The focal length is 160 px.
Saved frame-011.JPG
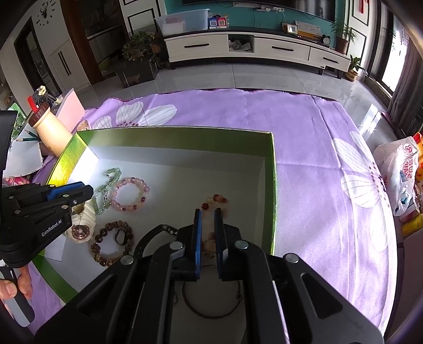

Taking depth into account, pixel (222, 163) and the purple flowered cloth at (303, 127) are 6.7 in apart.
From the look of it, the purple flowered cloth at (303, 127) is 9.4 in from the camera.
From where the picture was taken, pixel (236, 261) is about 2.8 in away.
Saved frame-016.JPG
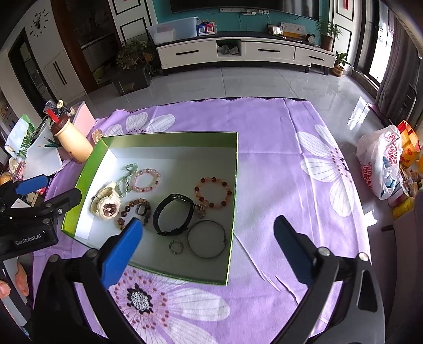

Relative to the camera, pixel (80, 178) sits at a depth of 9.1 in.
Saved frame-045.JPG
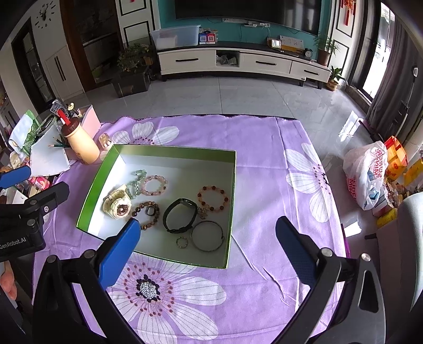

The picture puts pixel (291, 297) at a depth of 7.9 in.
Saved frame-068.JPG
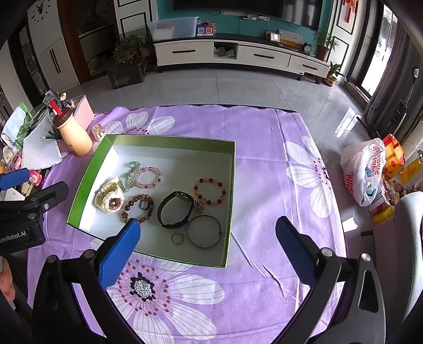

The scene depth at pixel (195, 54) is 52.5 in.
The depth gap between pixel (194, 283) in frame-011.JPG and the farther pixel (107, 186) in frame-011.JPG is 2.9 in.
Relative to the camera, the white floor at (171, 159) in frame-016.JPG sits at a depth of 12.2 in.
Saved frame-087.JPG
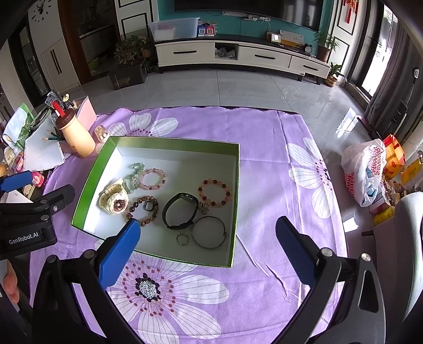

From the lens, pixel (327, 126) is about 43.9 in away.
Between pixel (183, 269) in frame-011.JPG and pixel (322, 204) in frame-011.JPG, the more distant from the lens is pixel (322, 204) in frame-011.JPG.
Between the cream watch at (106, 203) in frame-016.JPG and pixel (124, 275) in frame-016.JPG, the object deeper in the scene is the cream watch at (106, 203) in frame-016.JPG.
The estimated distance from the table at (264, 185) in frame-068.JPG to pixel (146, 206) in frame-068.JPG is 9.3 in.
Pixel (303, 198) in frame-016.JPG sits 9.5 in from the camera.
